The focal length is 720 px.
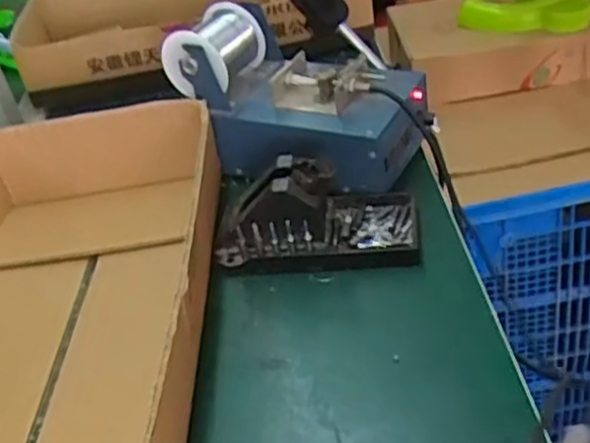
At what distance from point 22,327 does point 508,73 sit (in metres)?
0.792

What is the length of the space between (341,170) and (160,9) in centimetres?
55.7

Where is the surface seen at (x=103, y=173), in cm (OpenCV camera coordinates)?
(-17.1, -4.3, 64.8)

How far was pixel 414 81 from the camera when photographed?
0.630m

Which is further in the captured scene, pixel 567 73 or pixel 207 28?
pixel 567 73

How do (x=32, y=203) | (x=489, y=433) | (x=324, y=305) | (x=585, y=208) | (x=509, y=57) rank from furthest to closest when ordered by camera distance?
1. (x=509, y=57)
2. (x=585, y=208)
3. (x=32, y=203)
4. (x=324, y=305)
5. (x=489, y=433)

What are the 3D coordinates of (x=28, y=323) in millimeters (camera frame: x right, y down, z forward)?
(-198, 75, 539)

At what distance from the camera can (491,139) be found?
95.9cm

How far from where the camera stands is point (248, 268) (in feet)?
1.844

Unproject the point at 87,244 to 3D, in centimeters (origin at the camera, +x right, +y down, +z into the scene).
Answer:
(-17.2, 1.9, 60.2)

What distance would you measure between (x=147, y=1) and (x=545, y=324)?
72.9cm

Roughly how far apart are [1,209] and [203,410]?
1.034 ft

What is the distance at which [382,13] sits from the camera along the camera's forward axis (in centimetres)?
123.9

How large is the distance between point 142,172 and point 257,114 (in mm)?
114

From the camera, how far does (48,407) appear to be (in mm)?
475

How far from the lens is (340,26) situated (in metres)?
0.656

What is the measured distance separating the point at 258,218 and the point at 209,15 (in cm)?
22.6

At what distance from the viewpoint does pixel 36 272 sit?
0.584 m

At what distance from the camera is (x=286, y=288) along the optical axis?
548 mm

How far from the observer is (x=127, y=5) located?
1.027 meters

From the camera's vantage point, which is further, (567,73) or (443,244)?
(567,73)

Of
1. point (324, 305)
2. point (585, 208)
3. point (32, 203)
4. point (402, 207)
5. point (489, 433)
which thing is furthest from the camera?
point (585, 208)

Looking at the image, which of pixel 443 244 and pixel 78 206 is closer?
pixel 443 244
